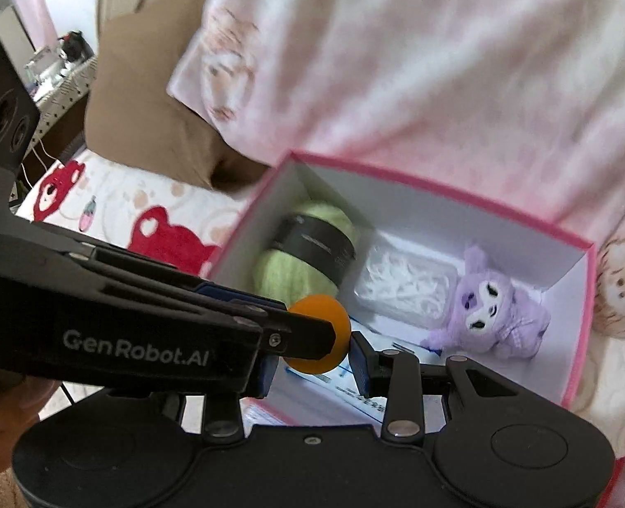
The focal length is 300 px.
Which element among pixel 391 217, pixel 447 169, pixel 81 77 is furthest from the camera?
pixel 81 77

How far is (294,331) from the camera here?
112 mm

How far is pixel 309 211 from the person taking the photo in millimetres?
286

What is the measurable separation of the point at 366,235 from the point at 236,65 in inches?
9.47

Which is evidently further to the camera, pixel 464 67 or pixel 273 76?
pixel 273 76

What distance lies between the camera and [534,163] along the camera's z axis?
20.6 cm

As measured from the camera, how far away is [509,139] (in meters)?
0.211

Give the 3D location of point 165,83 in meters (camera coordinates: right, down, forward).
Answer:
(-0.220, -0.261, 0.375)

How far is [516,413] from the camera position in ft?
0.169

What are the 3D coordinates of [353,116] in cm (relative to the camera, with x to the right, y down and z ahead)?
(4.0, -13.5, 28.1)

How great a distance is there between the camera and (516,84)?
177 millimetres

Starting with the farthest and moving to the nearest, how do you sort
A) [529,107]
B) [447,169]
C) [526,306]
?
[447,169], [526,306], [529,107]

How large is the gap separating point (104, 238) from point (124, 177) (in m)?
0.153

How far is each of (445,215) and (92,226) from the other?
58.3 cm

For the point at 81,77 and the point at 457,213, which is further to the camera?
the point at 81,77

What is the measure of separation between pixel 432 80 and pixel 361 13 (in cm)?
8.6

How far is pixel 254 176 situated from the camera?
0.427m

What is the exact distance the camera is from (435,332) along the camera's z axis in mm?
260

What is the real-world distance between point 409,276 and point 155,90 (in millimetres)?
454

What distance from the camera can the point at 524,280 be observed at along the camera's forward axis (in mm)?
262

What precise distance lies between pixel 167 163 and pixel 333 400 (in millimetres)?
416

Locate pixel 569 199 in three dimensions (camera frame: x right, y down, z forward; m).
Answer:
(0.220, -0.051, 0.194)

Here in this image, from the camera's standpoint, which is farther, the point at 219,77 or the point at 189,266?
the point at 189,266
